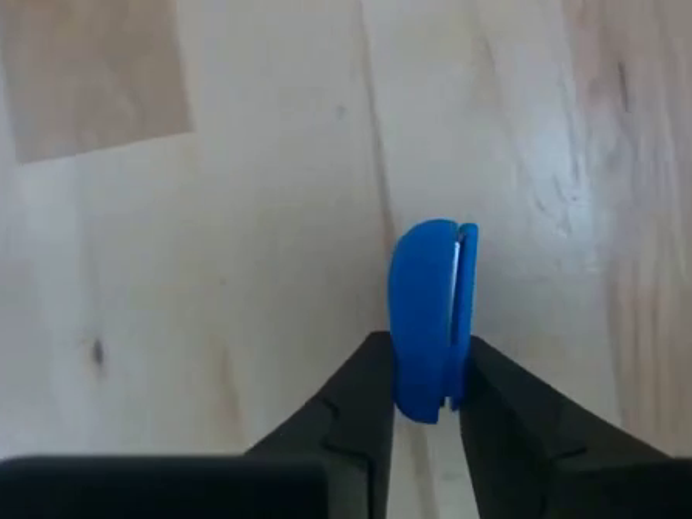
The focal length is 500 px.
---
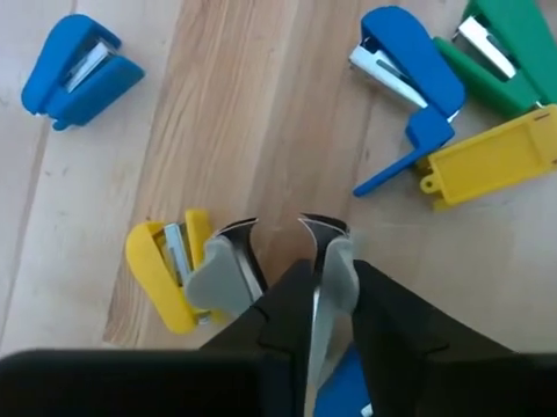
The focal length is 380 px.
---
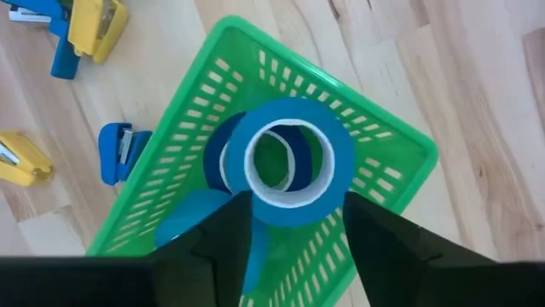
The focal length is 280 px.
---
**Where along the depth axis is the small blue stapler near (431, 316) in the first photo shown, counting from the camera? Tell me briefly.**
The depth is 93 mm.

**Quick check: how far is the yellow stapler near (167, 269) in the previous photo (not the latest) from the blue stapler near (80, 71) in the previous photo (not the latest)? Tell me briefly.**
They're about 77 mm apart.

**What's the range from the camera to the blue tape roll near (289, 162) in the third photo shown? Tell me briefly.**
153 mm or so.

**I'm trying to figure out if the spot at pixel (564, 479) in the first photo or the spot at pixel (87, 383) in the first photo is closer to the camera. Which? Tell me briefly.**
It looks like the spot at pixel (564, 479) in the first photo is nearer.

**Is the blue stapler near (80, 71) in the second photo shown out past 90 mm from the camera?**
yep

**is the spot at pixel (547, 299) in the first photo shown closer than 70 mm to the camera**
nope

